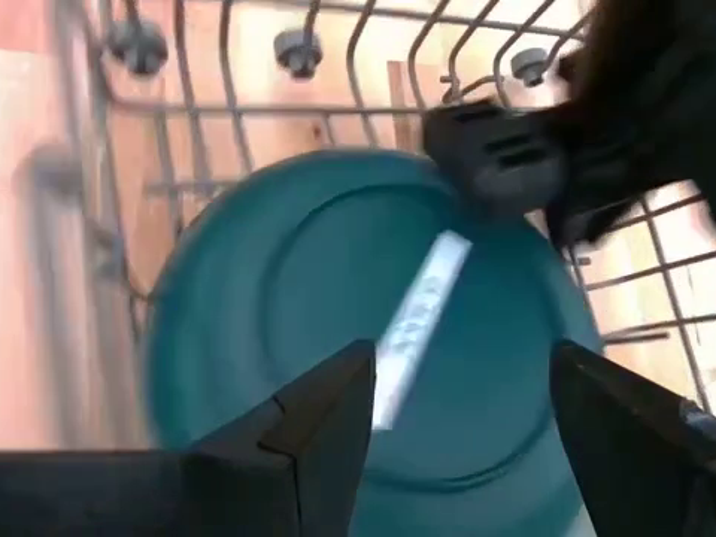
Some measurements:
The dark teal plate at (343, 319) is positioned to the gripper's left.
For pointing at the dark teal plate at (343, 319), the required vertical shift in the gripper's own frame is down.
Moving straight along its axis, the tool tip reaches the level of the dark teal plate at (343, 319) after 3.0 inches.
